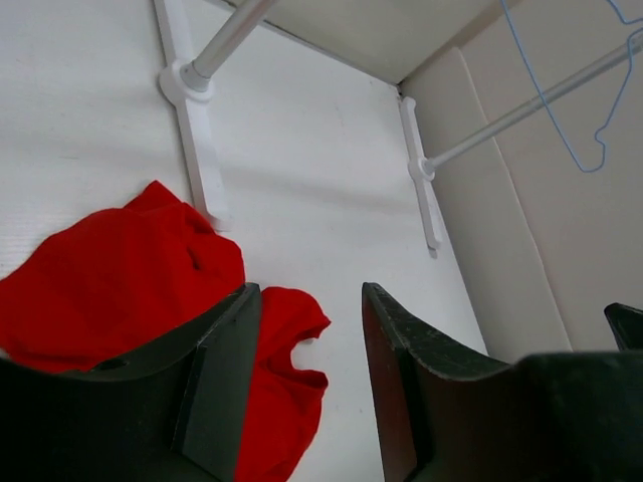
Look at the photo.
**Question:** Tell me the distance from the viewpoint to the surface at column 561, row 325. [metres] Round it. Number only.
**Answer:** 0.77

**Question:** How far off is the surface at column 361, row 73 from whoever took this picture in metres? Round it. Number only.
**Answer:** 0.82

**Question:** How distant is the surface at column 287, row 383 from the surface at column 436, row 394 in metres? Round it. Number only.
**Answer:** 0.38

